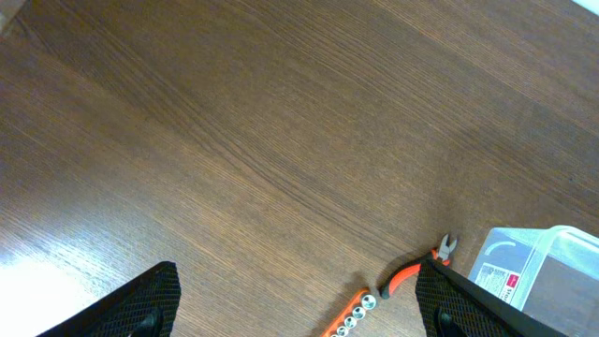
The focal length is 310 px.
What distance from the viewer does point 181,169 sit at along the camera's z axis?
0.37 meters

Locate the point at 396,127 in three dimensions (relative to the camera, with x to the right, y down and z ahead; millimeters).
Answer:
(120, -52, 381)

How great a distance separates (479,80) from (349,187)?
0.730 feet

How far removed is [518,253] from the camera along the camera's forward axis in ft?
0.98

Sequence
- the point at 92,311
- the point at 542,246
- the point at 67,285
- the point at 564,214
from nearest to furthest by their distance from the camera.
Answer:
the point at 92,311 → the point at 542,246 → the point at 67,285 → the point at 564,214

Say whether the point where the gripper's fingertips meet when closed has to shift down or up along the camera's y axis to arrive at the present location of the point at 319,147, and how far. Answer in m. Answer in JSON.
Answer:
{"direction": "up", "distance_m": 0.060}

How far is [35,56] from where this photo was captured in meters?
0.38

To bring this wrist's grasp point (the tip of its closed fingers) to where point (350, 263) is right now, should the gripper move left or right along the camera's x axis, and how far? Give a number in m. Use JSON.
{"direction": "right", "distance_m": 0.060}

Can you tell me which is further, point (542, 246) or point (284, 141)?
point (284, 141)

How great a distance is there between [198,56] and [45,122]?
203 millimetres

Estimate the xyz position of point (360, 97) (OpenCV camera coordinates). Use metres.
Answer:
(0.076, -0.090, 0.384)

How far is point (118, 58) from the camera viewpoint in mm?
380

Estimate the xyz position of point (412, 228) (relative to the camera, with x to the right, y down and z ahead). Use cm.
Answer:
(13.5, 7.3, 36.9)

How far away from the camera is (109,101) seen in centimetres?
37.4

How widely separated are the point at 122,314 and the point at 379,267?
336mm

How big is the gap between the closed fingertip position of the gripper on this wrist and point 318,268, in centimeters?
27.9

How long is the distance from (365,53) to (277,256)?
0.28 meters

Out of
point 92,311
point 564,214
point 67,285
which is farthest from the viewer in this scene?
point 564,214

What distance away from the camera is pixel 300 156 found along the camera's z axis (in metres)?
0.37

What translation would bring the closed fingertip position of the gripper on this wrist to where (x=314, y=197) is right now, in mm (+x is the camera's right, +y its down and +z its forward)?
(18, 0, 274)

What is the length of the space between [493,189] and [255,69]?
0.33 metres

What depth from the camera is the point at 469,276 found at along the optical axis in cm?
36.3

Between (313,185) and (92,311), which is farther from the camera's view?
(313,185)

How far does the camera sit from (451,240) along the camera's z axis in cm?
36.9

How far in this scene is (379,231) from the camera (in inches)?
14.45

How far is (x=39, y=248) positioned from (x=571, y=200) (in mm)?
651

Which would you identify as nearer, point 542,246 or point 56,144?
point 542,246
